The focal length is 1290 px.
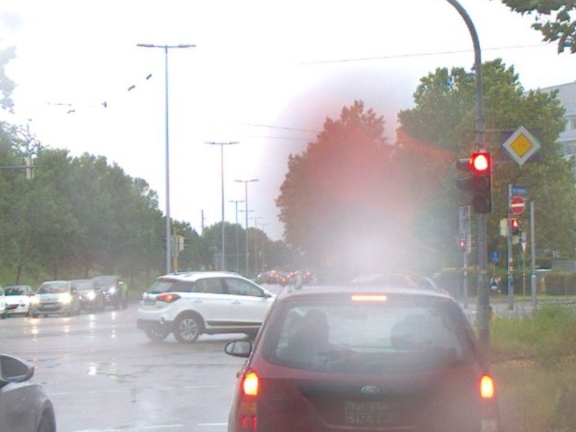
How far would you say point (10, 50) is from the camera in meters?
67.8

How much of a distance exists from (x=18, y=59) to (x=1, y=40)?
6.18 feet

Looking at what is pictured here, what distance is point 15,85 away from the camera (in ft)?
224

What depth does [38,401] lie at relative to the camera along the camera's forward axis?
7.30 m

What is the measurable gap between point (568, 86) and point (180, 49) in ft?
148

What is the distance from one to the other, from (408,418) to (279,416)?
2.38ft

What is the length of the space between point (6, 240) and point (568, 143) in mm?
71757

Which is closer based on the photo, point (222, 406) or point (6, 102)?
point (222, 406)

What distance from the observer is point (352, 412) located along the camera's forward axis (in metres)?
7.24

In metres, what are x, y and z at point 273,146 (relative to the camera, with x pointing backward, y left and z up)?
(-7.33, 0.08, 0.38)

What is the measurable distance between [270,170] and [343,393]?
4.25 ft

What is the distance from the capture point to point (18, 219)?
76283 millimetres

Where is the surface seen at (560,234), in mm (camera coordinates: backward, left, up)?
(-8234, -1746, -109)

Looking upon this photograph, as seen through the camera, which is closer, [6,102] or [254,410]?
[254,410]

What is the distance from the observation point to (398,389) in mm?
7279

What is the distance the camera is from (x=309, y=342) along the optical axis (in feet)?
23.9

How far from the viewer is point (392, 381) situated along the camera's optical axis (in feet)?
23.7

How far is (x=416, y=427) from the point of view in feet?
23.6

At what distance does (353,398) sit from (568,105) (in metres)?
2.48

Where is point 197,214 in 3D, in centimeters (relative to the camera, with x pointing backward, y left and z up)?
(-735, 51, 0)
